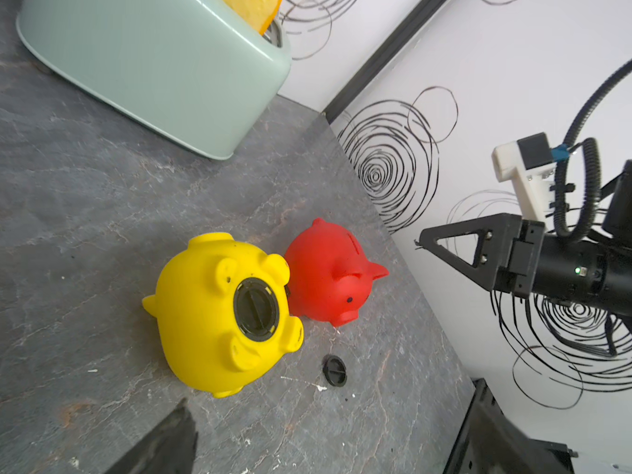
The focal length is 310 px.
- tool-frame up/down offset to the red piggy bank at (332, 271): down: 0.100 meters
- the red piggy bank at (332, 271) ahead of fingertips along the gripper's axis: 0.233 meters
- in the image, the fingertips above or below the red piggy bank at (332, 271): below
